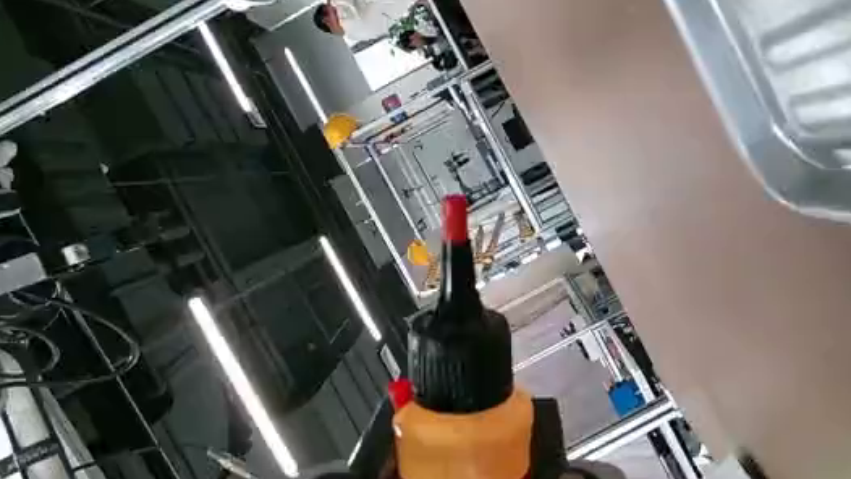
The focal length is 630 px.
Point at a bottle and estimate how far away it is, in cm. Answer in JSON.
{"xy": [463, 419], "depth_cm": 12.5}
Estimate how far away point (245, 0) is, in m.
0.95
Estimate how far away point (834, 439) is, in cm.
34.2
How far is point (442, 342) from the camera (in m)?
0.13
